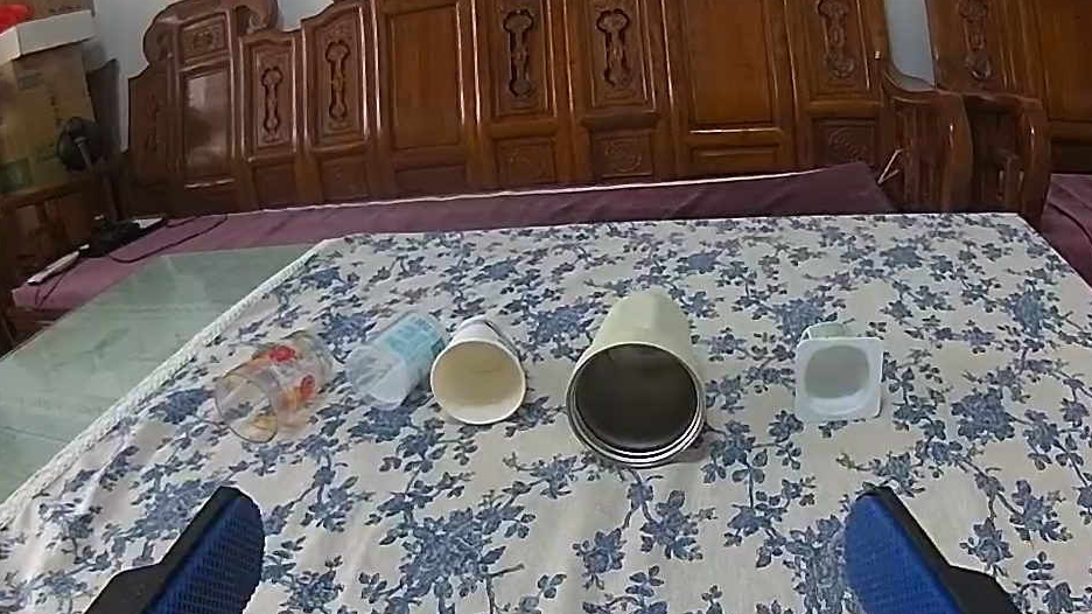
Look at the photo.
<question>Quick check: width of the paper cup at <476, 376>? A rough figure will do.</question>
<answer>74 mm.</answer>
